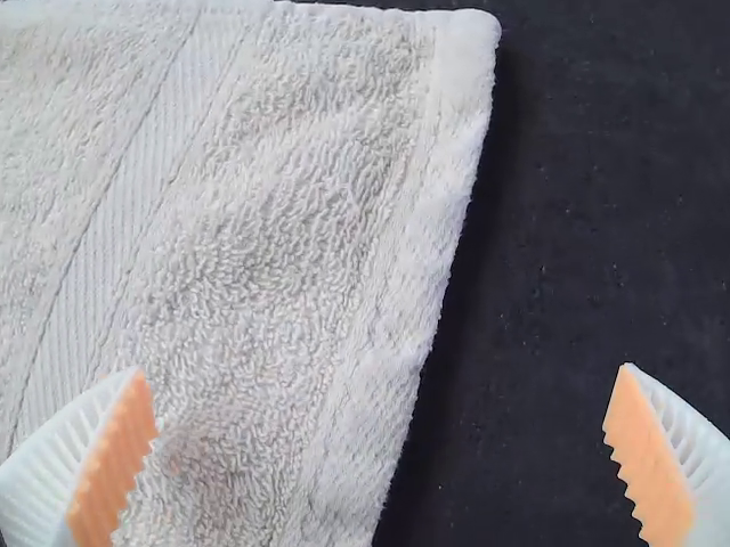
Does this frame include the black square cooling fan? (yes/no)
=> no
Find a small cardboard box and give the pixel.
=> I can't find the small cardboard box in this picture.
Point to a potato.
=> I can't see the potato here.
